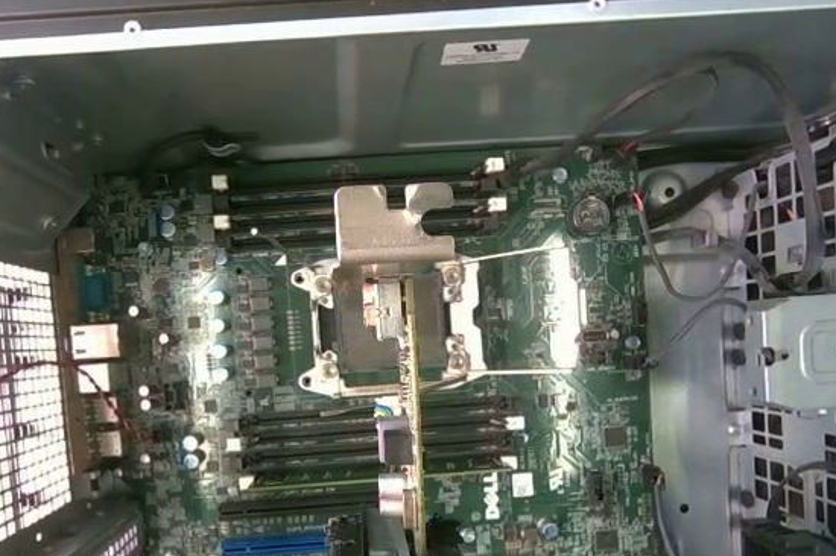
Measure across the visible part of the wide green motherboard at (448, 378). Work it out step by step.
True size ≈ 28.8 cm
Edges: (113, 391), (645, 371)
Size in pixels = √((645 − 113)² + (391 − 371)²) = 532 px
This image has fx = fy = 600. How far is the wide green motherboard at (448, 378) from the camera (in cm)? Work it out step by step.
Depth = focal length × true size ÷ size in pixels = 600 × 28.8 ÷ 532 = 32.5 cm
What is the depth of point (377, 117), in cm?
27.6
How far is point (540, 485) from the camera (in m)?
0.33
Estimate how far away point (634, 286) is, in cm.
32.9
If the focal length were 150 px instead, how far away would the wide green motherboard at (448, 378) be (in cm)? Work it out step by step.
Depth = focal length × true size ÷ size in pixels = 150 × 28.8 ÷ 532 = 8.1 cm
